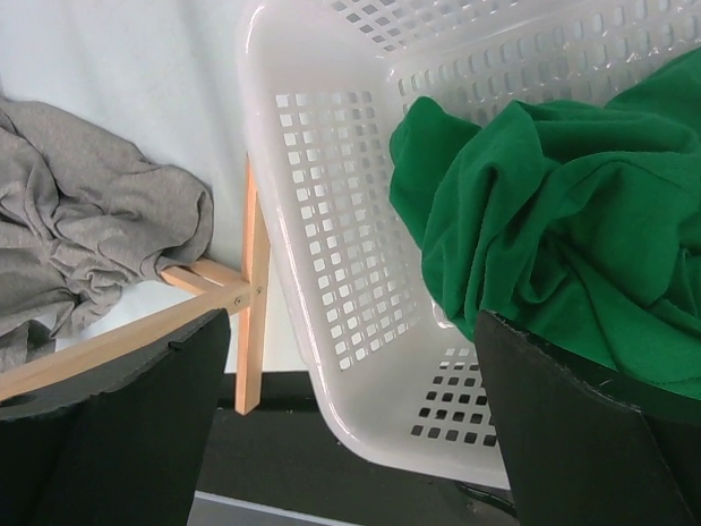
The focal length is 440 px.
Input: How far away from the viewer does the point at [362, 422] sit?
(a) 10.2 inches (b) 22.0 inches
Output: (a)
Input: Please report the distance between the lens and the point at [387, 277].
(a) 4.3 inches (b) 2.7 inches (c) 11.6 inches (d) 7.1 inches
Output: (c)
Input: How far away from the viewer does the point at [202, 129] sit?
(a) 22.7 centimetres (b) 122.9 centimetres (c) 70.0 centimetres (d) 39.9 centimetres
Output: (d)
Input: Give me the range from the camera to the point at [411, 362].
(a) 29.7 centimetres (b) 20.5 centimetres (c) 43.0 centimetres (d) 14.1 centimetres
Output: (a)
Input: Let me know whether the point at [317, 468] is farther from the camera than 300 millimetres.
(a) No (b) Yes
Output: (b)
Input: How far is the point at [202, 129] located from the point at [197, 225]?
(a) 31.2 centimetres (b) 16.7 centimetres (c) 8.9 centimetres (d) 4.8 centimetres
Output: (c)
